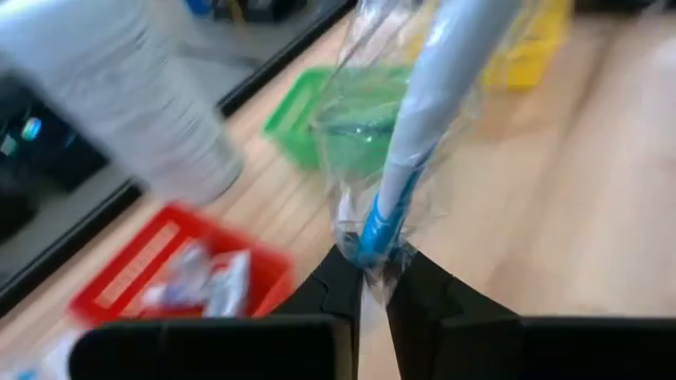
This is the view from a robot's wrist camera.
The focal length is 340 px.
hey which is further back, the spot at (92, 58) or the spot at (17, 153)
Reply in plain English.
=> The spot at (17, 153) lies farther out.
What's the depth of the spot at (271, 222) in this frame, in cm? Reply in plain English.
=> 33.1 centimetres.
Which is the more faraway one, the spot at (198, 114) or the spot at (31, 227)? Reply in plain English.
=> It's the spot at (31, 227).
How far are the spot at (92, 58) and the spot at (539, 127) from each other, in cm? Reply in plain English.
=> roughly 38.1 centimetres
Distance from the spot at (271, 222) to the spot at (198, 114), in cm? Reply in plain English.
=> Estimated: 12.6 centimetres.
